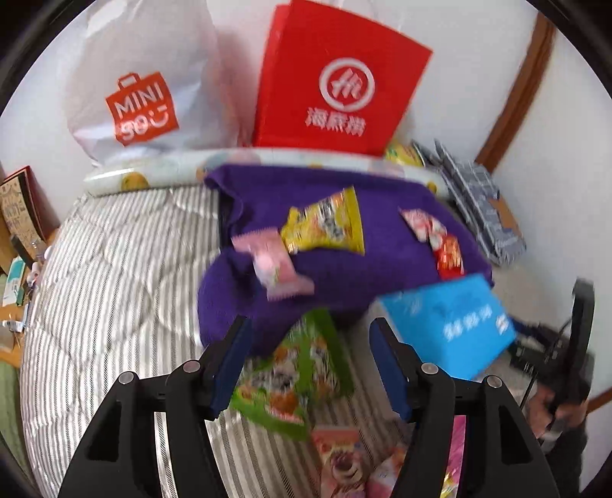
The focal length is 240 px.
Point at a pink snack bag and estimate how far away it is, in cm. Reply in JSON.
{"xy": [272, 265], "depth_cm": 18.3}
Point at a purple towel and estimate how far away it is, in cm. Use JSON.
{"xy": [396, 261], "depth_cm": 26.4}
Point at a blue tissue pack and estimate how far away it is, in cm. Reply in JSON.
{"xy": [455, 324], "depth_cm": 14.9}
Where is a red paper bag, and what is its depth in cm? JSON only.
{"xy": [340, 76], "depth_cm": 25.8}
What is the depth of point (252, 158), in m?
0.27
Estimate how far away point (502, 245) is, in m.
0.34
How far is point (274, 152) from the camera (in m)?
0.28
